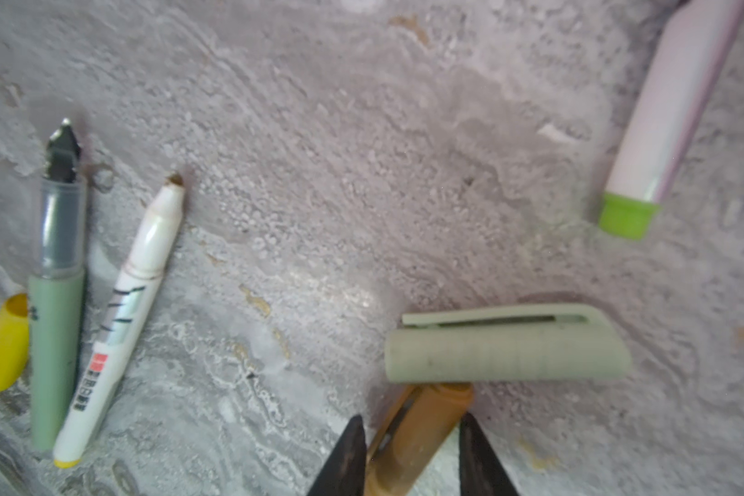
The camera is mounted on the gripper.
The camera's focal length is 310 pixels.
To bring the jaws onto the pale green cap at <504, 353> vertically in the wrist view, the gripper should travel 3.4 centimeters up.
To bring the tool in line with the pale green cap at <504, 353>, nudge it right.
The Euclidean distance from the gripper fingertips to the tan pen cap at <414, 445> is 1.0 centimeters.
